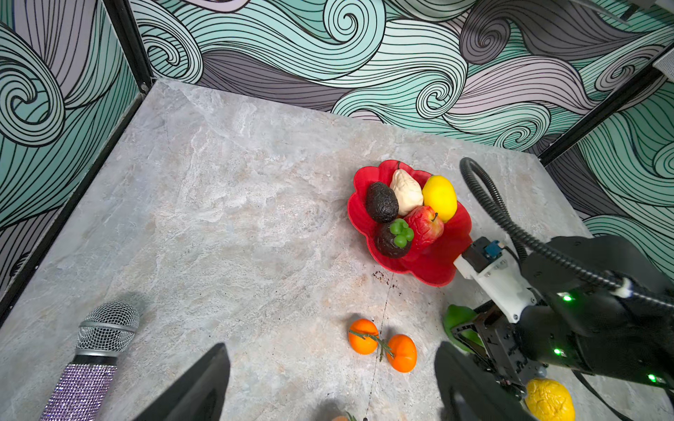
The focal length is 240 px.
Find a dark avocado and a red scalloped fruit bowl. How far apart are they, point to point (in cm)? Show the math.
Dark avocado: at (380, 199), depth ≈ 43.2 cm
Red scalloped fruit bowl: at (431, 268), depth ≈ 41.2 cm
Difference across the image ≈ 14.2 cm
Depth difference = 43.2 - 41.2 = 2.0 cm
Distance = sqrt(difference across the image^2 + depth difference^2) = sqrt(14.2^2 + 2.0^2) = 14.3 cm
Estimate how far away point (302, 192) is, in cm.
46.5
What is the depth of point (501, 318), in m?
0.289
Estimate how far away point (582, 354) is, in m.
0.217
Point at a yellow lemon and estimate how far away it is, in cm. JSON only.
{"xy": [438, 193], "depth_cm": 43.9}
